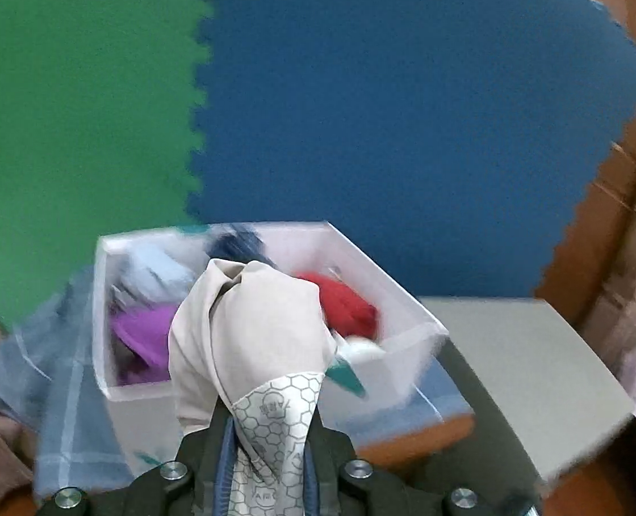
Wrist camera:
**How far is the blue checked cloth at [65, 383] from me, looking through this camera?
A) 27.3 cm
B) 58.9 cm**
A

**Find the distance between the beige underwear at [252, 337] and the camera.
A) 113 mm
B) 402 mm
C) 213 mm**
A

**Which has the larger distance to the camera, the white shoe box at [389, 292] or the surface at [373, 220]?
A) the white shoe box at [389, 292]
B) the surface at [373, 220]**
B

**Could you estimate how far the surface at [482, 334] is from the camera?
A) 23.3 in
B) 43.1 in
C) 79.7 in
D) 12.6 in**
A

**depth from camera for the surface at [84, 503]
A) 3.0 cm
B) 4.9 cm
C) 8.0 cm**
B

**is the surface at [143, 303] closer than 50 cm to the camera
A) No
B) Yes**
B

